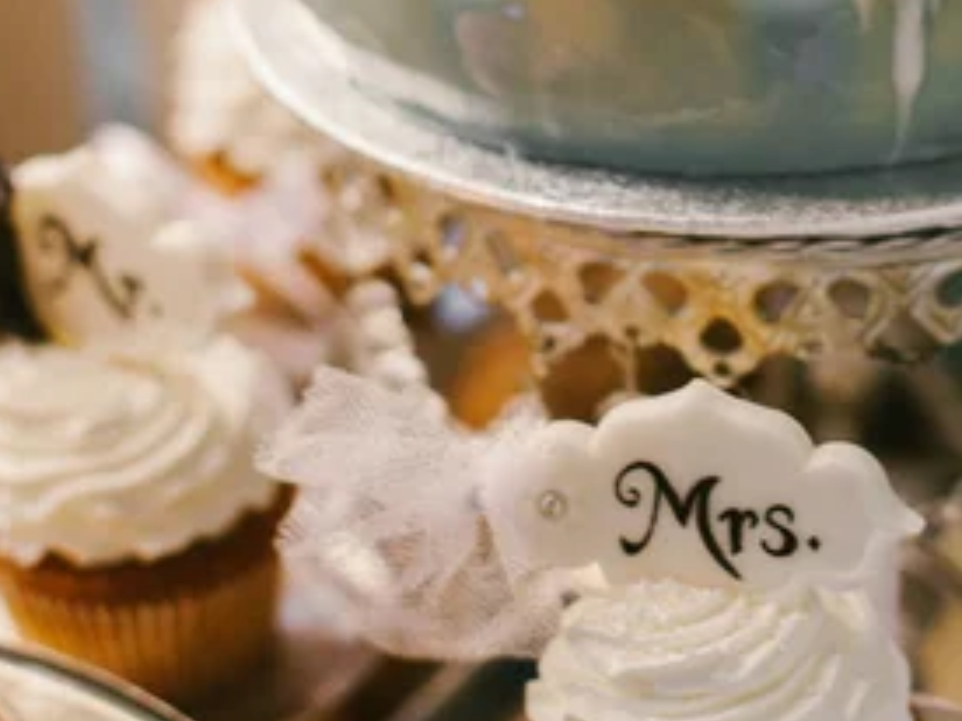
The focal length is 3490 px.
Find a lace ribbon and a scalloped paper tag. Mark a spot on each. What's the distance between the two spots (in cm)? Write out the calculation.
Lace ribbon: at (407, 523), depth ≈ 64.8 cm
Scalloped paper tag: at (697, 498), depth ≈ 62.7 cm
Difference across the image ≈ 5.5 cm
Depth difference = 64.8 - 62.7 = 2.1 cm
Total distance = sqrt(difference across the image^2 + depth difference^2) = sqrt(5.5^2 + 2.1^2) = 5.9 cm
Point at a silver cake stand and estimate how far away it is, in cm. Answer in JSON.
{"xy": [855, 243], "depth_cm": 67.3}
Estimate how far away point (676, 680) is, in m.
0.64
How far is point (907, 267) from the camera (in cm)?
67.9
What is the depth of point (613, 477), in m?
0.63
